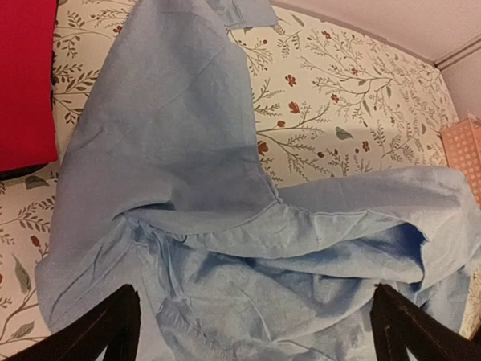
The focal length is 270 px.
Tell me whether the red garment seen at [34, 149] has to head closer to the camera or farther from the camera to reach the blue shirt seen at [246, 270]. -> Farther.
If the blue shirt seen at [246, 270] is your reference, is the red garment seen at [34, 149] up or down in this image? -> Up.
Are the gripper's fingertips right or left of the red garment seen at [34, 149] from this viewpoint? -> Right.
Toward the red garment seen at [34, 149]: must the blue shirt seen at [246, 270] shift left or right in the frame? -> Left.
